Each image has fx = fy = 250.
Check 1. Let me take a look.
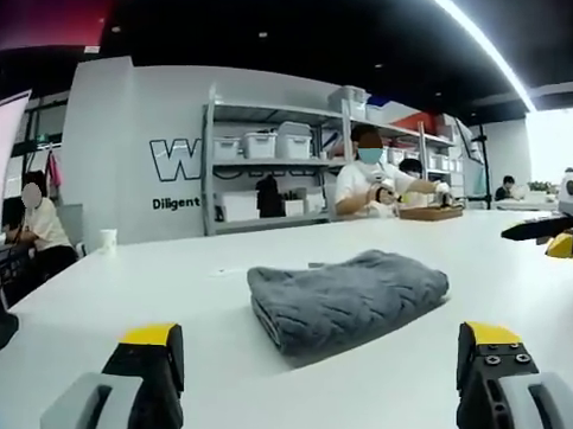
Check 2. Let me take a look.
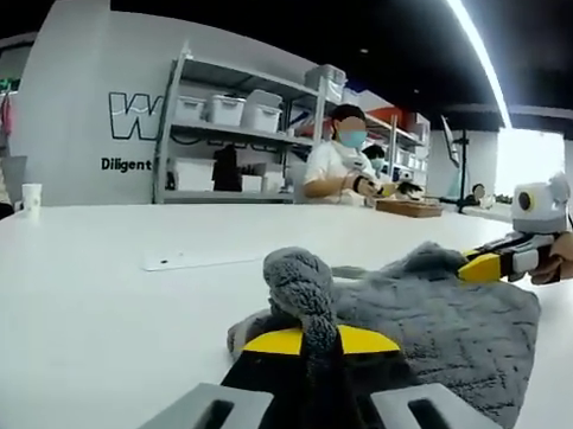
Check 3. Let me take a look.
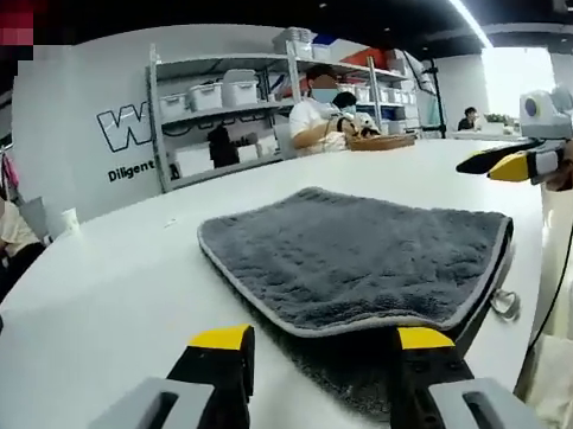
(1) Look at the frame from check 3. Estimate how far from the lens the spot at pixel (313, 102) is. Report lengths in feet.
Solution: 5.2 feet or so.
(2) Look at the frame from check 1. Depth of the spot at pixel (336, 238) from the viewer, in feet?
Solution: I'd estimate 2.8 feet.
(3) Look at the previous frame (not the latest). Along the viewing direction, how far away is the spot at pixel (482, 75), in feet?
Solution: The spot at pixel (482, 75) sits about 8.3 feet away.
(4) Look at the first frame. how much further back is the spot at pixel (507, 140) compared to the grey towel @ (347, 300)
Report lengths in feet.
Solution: Roughly 11.2 feet.
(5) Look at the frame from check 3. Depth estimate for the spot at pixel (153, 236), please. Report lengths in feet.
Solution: About 1.4 feet from the camera.
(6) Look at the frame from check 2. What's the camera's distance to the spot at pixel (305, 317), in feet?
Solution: It's about 0.3 feet away.
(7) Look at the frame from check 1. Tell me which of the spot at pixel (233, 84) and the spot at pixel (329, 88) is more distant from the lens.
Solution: The spot at pixel (329, 88) is the farther one.
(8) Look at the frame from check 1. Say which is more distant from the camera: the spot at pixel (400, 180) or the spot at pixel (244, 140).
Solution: The spot at pixel (244, 140), it's more distant.
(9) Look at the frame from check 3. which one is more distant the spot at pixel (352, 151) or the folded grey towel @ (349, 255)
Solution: Probably the spot at pixel (352, 151).
